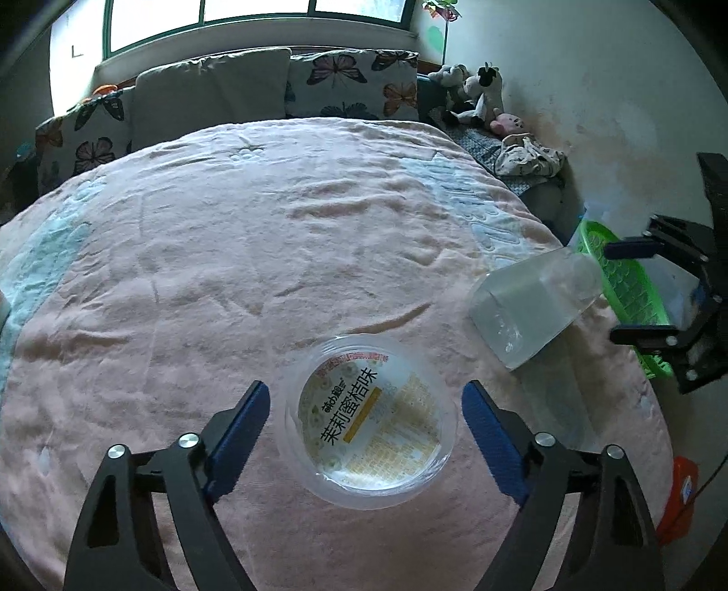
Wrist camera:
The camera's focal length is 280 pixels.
Operator: How far is the spot at (x=188, y=216) from the spot at (x=349, y=542) (centimeters)? Round it. Return JSON.
Robot: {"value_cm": 25}
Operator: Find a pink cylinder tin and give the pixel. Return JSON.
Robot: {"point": null}
Operator: Find a pink bed cover. Give the pixel, then the depth in centimeters. Return JSON.
Robot: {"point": [227, 255], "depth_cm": 18}
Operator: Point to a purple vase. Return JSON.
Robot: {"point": null}
